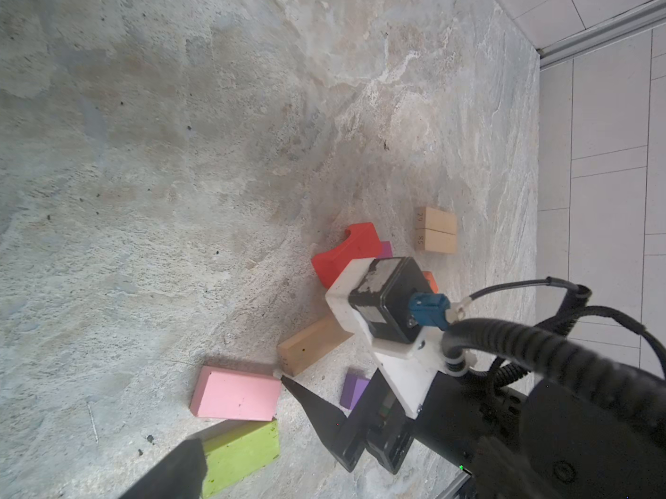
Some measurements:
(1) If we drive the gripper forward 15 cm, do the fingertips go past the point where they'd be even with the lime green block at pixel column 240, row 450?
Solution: Yep
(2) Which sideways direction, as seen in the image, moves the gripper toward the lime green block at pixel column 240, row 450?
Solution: Left
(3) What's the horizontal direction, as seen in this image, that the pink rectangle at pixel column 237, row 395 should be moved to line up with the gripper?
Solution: Right
